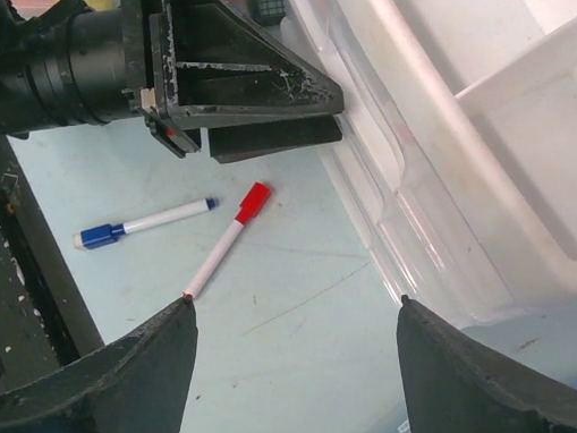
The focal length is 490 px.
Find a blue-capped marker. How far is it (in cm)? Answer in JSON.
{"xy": [104, 235], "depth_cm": 37.2}
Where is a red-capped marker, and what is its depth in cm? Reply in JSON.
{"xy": [259, 195], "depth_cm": 37.2}
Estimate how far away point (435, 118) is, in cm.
15.2
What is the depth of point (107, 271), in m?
0.38
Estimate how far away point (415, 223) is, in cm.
23.9
